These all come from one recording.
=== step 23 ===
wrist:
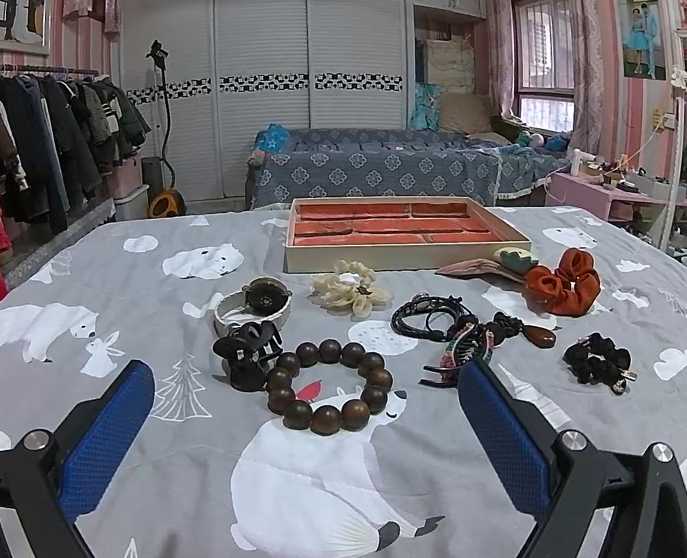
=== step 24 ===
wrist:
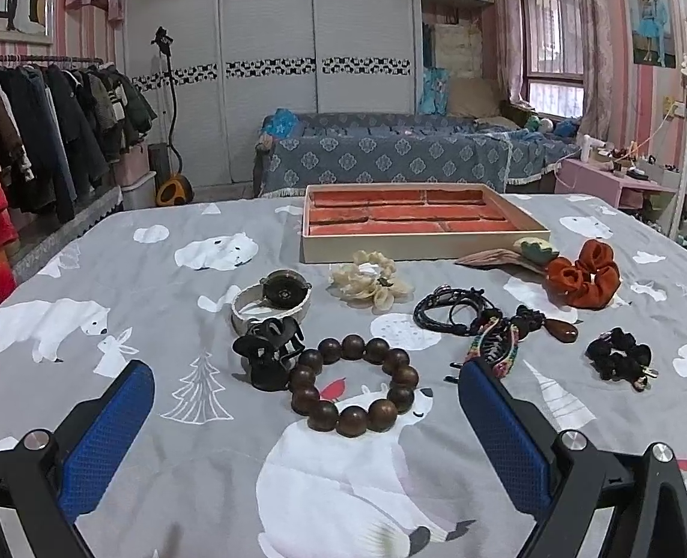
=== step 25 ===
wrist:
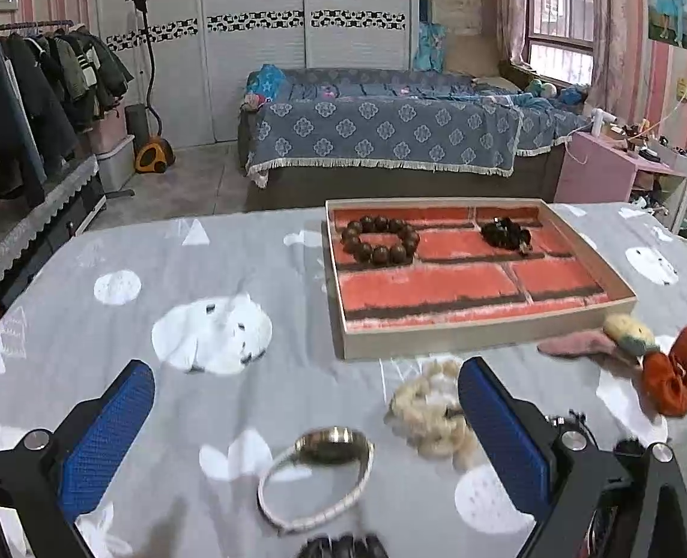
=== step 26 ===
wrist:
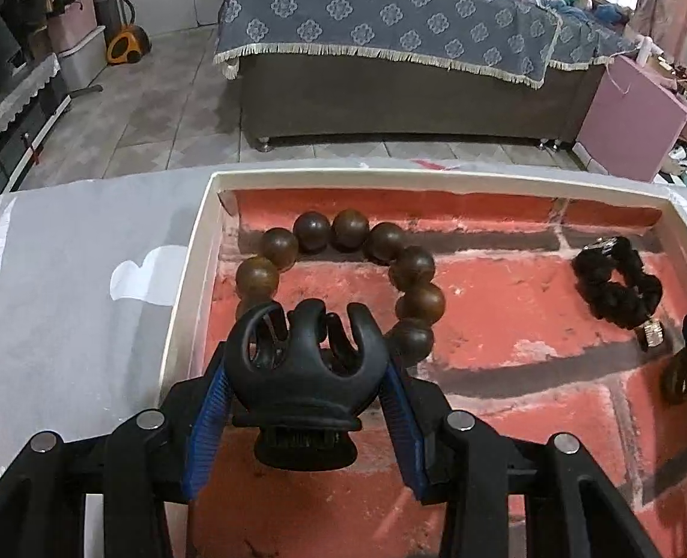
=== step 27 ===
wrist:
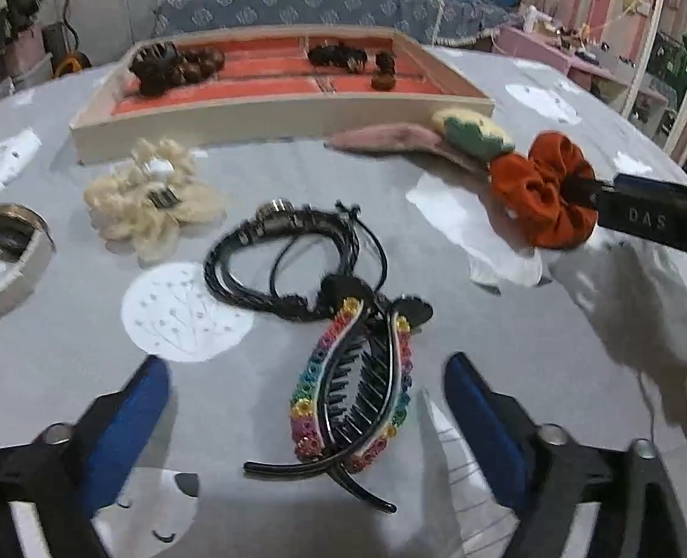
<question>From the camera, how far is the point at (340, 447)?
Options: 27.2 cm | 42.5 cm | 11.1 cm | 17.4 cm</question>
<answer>11.1 cm</answer>
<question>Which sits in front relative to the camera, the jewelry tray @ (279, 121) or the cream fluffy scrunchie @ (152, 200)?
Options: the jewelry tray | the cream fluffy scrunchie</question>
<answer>the cream fluffy scrunchie</answer>
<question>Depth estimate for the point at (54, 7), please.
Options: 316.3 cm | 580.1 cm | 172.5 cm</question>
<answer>172.5 cm</answer>
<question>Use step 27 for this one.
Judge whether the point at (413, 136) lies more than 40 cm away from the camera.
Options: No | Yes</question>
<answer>No</answer>
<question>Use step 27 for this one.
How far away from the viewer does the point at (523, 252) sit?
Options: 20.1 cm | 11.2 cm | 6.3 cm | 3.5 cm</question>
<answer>20.1 cm</answer>
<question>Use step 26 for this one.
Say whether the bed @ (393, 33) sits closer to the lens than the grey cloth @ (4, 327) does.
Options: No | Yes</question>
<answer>No</answer>
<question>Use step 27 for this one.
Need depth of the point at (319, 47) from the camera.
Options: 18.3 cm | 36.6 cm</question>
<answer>36.6 cm</answer>
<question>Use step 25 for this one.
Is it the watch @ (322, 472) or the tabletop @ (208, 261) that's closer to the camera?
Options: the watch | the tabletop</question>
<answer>the watch</answer>
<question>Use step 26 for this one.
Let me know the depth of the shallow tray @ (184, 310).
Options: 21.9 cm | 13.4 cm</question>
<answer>13.4 cm</answer>
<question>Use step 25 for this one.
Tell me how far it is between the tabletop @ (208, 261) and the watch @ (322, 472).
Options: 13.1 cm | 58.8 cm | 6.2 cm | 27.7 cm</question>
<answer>27.7 cm</answer>
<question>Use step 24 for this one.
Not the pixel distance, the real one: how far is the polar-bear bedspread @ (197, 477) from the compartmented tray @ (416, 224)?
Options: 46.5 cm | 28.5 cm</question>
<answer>46.5 cm</answer>
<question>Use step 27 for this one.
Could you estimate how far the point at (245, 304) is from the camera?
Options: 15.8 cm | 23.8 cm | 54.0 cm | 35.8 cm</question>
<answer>15.8 cm</answer>
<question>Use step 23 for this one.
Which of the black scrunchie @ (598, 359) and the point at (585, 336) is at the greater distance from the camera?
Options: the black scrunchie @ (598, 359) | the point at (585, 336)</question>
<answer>the point at (585, 336)</answer>
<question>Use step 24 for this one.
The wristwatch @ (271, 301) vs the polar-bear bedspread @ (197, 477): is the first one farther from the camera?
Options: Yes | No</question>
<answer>Yes</answer>
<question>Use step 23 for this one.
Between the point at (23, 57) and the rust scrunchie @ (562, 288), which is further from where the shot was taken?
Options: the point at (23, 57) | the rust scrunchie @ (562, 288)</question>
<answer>the point at (23, 57)</answer>
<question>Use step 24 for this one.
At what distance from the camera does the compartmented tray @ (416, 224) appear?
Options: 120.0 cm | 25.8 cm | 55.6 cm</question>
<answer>55.6 cm</answer>
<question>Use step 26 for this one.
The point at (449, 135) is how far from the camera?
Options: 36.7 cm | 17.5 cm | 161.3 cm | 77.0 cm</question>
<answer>161.3 cm</answer>
